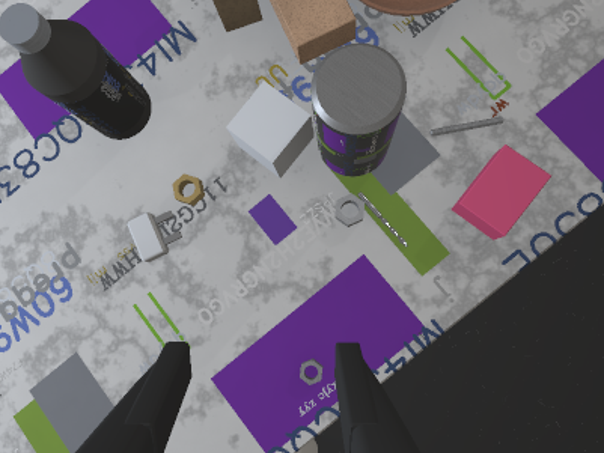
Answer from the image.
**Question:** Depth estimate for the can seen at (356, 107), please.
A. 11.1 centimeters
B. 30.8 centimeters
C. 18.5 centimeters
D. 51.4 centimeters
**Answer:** B. 30.8 centimeters

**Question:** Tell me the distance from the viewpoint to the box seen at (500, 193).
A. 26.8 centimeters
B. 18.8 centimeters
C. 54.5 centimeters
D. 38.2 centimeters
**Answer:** D. 38.2 centimeters

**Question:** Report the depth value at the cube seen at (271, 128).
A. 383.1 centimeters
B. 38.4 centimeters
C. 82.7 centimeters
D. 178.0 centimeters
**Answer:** B. 38.4 centimeters

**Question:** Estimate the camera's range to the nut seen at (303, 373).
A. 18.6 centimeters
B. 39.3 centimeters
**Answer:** B. 39.3 centimeters

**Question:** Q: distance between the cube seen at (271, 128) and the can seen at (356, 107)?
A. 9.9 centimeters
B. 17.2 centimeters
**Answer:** A. 9.9 centimeters

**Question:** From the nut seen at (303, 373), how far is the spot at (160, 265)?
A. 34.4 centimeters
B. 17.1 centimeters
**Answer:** B. 17.1 centimeters

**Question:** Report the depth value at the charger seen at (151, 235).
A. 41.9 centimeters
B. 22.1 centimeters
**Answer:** A. 41.9 centimeters

